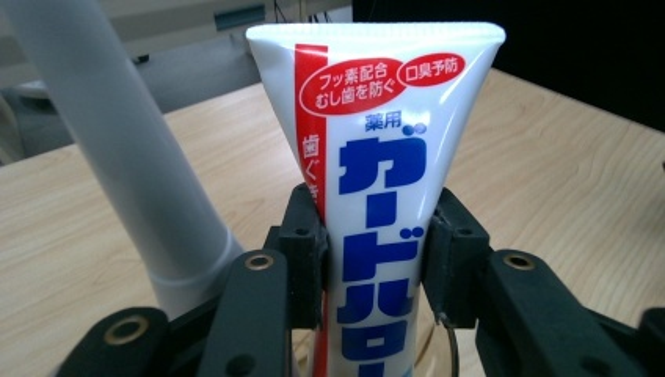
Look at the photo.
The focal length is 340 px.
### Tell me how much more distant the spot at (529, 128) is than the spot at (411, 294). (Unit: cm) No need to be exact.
28

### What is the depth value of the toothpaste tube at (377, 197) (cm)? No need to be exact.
8

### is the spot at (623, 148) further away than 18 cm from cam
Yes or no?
Yes.

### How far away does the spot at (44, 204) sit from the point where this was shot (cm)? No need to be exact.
28

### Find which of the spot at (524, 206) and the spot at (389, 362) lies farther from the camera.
spot at (524, 206)

